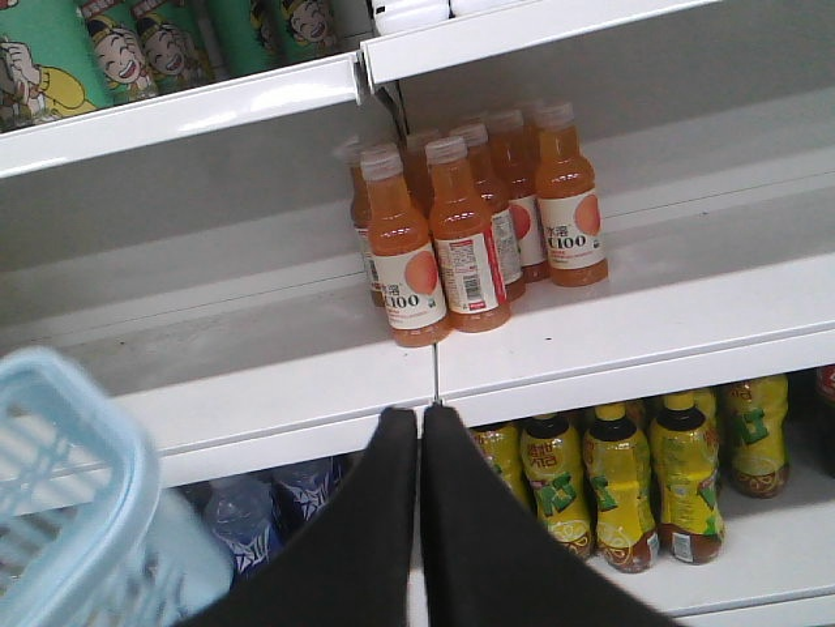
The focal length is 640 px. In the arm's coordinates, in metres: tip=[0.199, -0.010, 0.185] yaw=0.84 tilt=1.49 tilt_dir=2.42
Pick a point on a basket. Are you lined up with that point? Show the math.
Basket: at (102, 551)
Spot straight below the gripper: below the image
Offset right in the image: about -0.135 m
Offset up in the image: about 0.085 m
Image right, in the arm's axes = (cos(yaw), sin(yaw)) = (cos(0.84), sin(0.84)) = (0.667, 0.745)
Image up, in the arm's axes = (-sin(yaw), cos(yaw)) = (-0.745, 0.667)
Move = offset right * image right + offset up * image up = -0.135 * (0.667, 0.745) + 0.085 * (-0.745, 0.667) = (-0.153, -0.044) m
Goal = tip + move = (0.199, -0.010) + (-0.153, -0.044) = (0.046, -0.054) m
Length of the move = sqrt((-0.153)^2 + (-0.044)^2) = 0.159 m
Lined up (within 0.02 m)? 0.159 >= 0.02, so no
